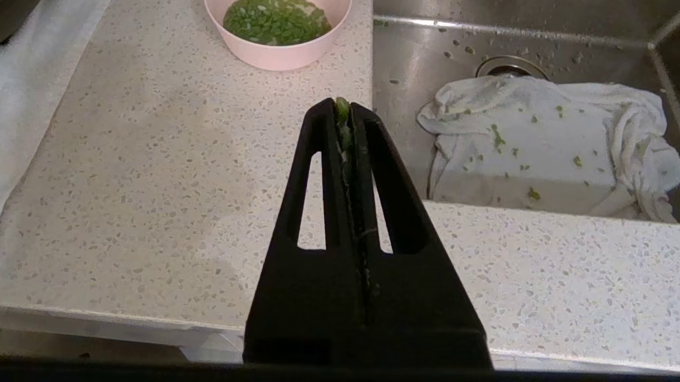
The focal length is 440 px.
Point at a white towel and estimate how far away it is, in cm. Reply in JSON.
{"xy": [550, 146], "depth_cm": 54.6}
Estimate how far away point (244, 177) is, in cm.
31.6
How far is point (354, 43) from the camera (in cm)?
37.8
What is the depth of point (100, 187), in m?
0.310
